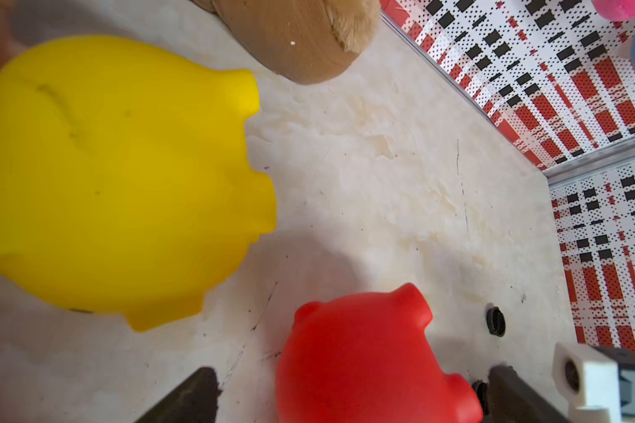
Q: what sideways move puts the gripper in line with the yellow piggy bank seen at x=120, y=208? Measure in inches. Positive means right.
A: -3.0
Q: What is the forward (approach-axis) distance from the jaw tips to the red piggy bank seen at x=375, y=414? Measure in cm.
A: 1.3
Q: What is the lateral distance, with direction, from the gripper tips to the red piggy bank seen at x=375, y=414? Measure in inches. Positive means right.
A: 0.4
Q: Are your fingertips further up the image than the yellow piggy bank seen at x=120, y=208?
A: no
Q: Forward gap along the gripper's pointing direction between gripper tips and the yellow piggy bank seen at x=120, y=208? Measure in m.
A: 0.025
